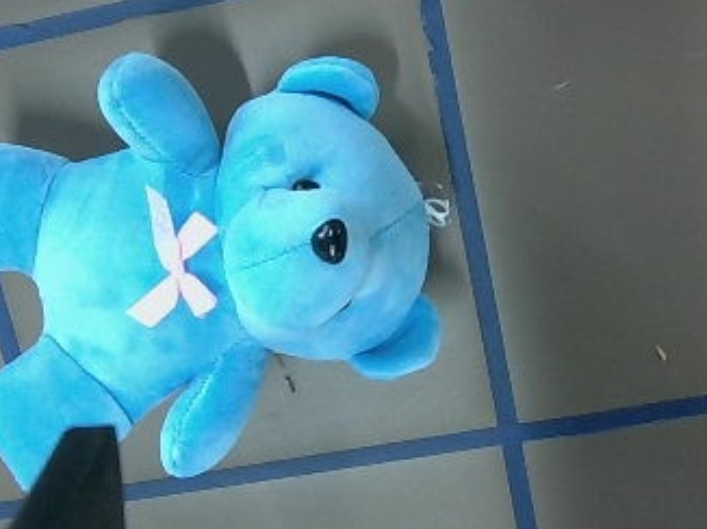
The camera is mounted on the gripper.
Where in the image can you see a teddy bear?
x=207, y=272
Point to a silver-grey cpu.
The camera can't see the silver-grey cpu from here.
